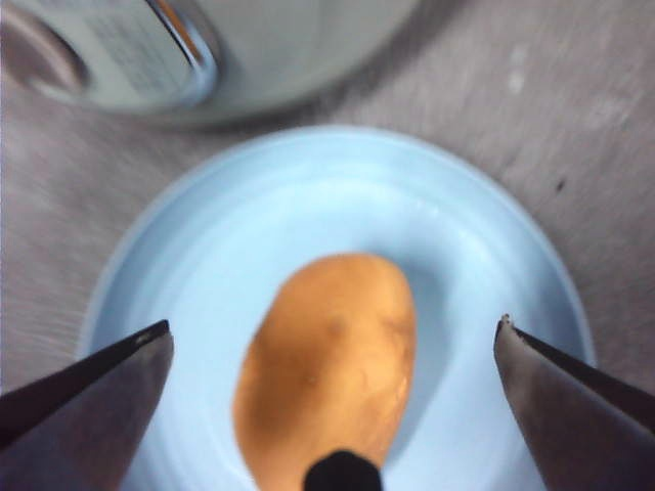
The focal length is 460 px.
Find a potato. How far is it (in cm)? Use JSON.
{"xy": [325, 377], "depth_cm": 14.5}
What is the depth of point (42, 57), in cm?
15.7
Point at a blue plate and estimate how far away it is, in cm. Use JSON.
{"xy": [290, 198], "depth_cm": 21.6}
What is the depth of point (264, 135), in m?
0.236
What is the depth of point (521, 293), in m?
0.192
